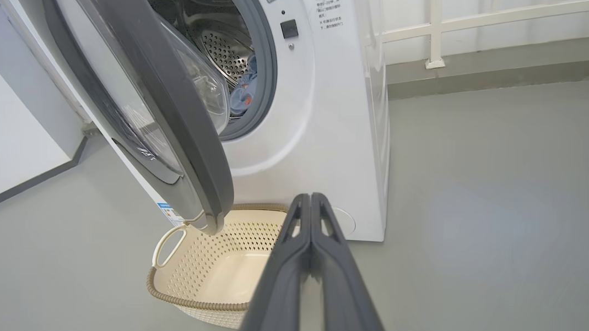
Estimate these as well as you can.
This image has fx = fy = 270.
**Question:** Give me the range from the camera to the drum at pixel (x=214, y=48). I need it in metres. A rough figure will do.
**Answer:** 0.77

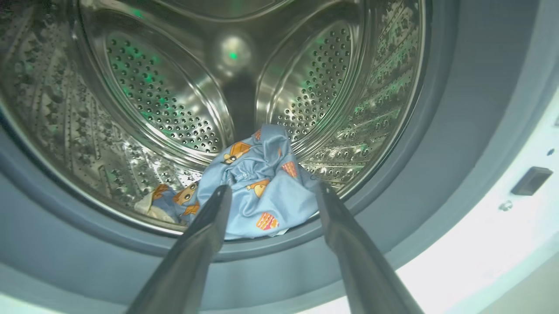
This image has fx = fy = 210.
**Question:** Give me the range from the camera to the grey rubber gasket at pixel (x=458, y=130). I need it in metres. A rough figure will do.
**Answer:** 0.12

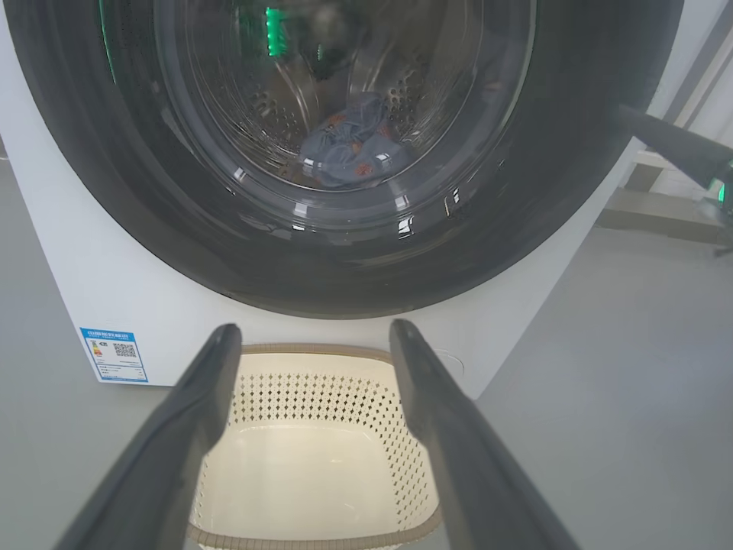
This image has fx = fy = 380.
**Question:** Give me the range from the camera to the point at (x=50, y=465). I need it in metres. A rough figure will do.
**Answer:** 0.41

